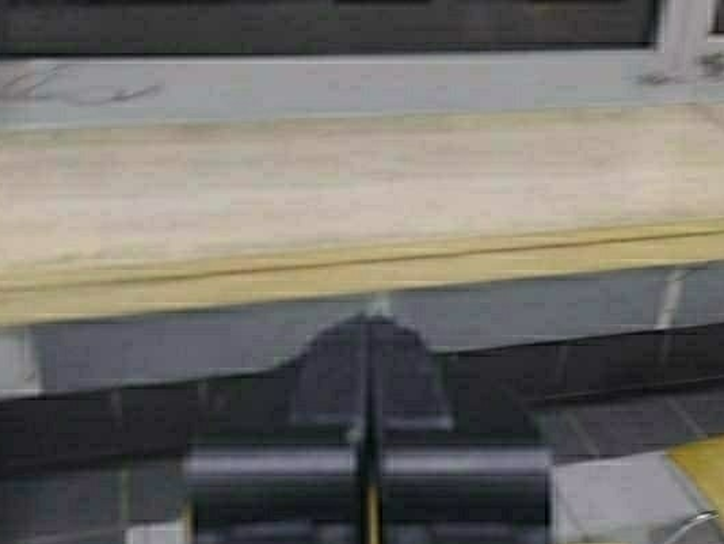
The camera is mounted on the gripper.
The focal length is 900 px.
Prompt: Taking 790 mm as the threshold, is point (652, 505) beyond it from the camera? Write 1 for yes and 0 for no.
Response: 1

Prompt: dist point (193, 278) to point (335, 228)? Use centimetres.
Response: 22 cm

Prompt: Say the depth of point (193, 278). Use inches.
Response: 48 in

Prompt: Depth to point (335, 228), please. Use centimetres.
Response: 132 cm

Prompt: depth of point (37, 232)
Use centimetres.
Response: 125 cm

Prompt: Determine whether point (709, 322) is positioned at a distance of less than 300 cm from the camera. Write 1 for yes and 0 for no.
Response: 1

